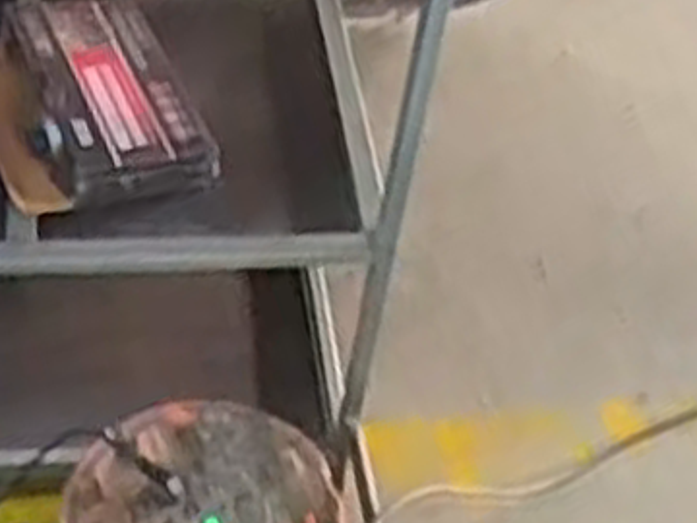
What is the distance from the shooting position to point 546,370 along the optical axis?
215.5 centimetres

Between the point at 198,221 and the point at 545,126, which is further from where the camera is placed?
the point at 545,126

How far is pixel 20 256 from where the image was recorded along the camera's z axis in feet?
5.443

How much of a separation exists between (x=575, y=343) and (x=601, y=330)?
4.9cm

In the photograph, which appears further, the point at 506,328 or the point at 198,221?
the point at 506,328

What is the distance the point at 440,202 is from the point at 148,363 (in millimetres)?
605

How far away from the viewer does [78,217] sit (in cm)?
165.2

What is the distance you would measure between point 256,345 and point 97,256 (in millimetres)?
409

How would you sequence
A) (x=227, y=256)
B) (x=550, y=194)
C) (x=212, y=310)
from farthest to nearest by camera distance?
(x=550, y=194) → (x=212, y=310) → (x=227, y=256)

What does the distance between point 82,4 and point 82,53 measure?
112 millimetres

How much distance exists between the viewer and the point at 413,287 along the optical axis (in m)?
2.309

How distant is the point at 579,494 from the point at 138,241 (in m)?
0.706

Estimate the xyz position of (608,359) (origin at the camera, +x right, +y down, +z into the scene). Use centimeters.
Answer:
(36.8, 13.8, 215.7)

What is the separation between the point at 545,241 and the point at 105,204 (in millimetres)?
881

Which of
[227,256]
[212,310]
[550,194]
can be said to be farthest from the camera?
[550,194]

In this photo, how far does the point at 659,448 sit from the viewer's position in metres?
2.056

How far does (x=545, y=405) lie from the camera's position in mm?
2114

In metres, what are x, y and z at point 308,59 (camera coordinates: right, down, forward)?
(-0.046, -0.236, 1.730)

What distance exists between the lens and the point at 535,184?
240.3 cm

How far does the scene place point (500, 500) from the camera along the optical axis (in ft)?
6.386

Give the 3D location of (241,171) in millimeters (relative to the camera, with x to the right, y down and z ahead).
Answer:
(-129, -108, 1786)

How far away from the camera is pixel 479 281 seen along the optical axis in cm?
228.7
